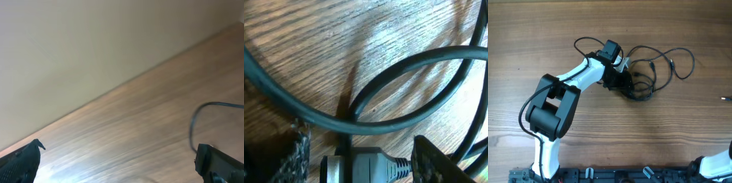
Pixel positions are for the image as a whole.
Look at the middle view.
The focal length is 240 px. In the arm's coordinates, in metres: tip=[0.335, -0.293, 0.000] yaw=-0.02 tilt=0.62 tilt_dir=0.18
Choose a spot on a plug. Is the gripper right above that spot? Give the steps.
Plug: at (359, 170)
Spot straight below the gripper: (360, 145)
Gap right in the picture ≈ -0.003 m
Gap up in the picture ≈ -0.008 m
Picture right, in the arm's axes = (cos(yaw), sin(yaw)) = (cos(-0.02), sin(-0.02)) = (1.000, -0.020)
Picture up, in the arm's axes = (-sin(yaw), cos(yaw)) = (0.020, 1.000)
Move = gap right × picture right + gap up × picture up = -0.003 × (1.000, -0.020) + (-0.008) × (0.020, 1.000) = (-0.003, -0.008) m
Target = tip + move = (0.335, -0.293) + (-0.003, -0.008) = (0.332, -0.301) m
Length of the move = √((-0.003)² + (-0.008)²) = 0.009 m
Lined up (within 0.02 m)? 0.009 < 0.02, so yes
